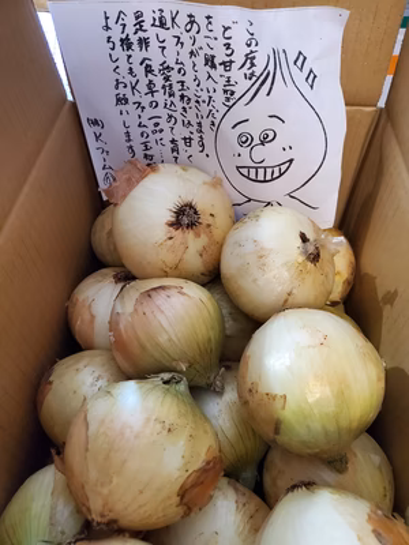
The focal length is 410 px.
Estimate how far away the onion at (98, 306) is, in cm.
36.0
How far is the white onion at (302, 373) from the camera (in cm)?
26.6
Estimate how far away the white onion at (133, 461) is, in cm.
24.6
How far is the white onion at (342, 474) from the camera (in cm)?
29.7
